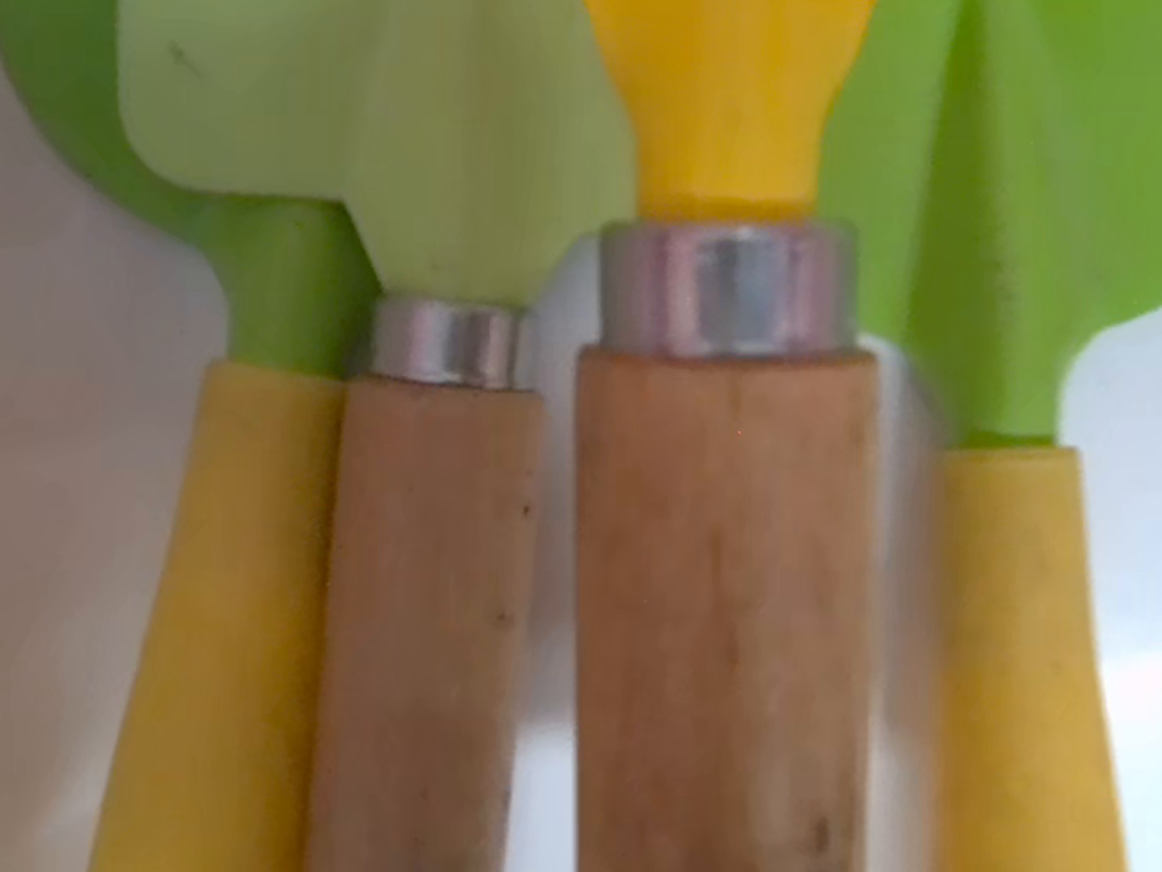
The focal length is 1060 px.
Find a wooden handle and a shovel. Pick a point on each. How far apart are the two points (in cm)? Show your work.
Wooden handle: pixel (728, 455), depth: about 6.6 cm
Shovel: pixel (1075, 112), depth: about 11.9 cm
Offset across the image: about 5.3 cm
Depth offset = 11.9 - 6.6 = 5.3 cm
Distance = sqrt(offset across the image^2 + depth offset^2) = sqrt(5.3^2 + 5.3^2) = 7.5 cm
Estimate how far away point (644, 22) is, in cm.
7.2
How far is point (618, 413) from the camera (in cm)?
6.9
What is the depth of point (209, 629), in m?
0.11
